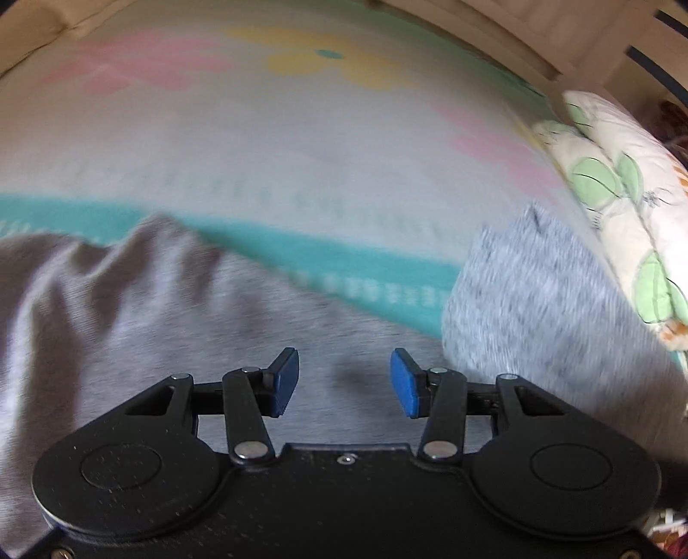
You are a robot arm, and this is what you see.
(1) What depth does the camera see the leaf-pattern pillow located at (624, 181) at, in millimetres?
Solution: About 430 mm.
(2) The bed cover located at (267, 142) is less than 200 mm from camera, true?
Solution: no
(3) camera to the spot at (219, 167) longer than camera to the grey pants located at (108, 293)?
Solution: yes
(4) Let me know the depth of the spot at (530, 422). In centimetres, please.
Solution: 6.6 cm from the camera.
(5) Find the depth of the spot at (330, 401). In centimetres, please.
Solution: About 17.7 cm from the camera.
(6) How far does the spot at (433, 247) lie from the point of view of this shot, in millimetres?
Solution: That's 285 mm.
